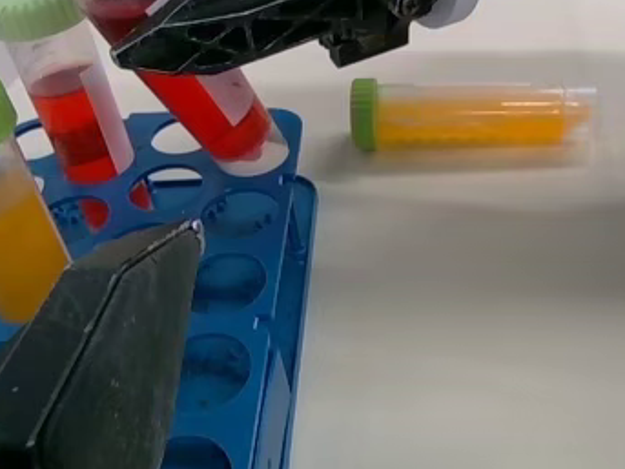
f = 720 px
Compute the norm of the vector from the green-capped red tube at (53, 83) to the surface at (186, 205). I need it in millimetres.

About 61 millimeters, straight-line.

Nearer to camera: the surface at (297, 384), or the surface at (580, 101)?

The surface at (297, 384) is nearer the lens.

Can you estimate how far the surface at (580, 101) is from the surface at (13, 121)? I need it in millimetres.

Best guess: 246 millimeters.

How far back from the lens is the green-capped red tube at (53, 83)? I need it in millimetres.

Roughly 254 millimeters from the viewpoint.

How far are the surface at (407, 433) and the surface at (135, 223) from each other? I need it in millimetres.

~118 millimeters

